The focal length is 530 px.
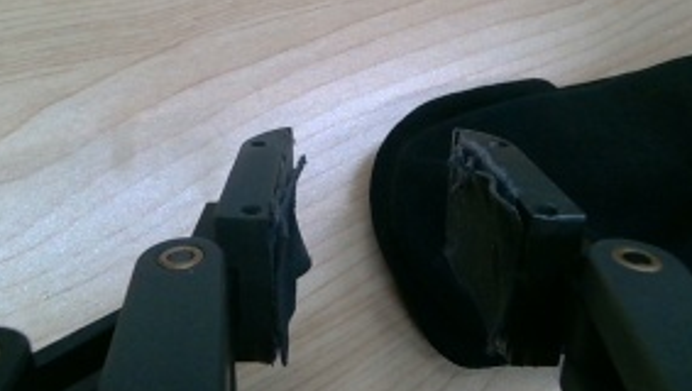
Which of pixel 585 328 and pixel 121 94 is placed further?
pixel 121 94

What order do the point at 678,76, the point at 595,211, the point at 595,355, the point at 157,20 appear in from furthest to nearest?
1. the point at 678,76
2. the point at 595,211
3. the point at 157,20
4. the point at 595,355

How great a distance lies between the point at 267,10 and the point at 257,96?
0.099ft

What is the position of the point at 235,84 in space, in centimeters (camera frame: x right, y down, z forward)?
(-3.2, -3.3, 15.2)

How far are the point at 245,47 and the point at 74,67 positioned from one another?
0.048 metres

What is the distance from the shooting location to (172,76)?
14.7 centimetres

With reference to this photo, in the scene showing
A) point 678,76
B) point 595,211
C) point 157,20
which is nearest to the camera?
point 157,20

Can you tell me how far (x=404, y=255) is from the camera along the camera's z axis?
148mm

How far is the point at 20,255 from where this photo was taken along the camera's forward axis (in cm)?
12.3

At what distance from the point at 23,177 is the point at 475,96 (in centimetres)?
13.5

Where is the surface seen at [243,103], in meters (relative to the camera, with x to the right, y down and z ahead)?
(-0.030, -0.027, 0.151)

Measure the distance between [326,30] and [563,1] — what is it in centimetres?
10.0

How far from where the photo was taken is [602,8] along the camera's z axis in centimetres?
21.0

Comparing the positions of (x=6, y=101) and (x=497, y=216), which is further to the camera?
(x=6, y=101)

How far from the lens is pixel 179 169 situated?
0.140m

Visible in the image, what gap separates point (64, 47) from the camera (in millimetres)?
139

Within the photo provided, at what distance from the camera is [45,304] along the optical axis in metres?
0.122

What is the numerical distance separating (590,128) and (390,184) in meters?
0.076

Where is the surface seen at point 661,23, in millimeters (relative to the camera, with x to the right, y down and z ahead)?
(129, -71, 218)

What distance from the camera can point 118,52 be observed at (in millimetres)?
144

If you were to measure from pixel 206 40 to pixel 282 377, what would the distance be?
9.7cm

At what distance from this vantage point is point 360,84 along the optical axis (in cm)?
16.5

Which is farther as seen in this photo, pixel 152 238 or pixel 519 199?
pixel 152 238
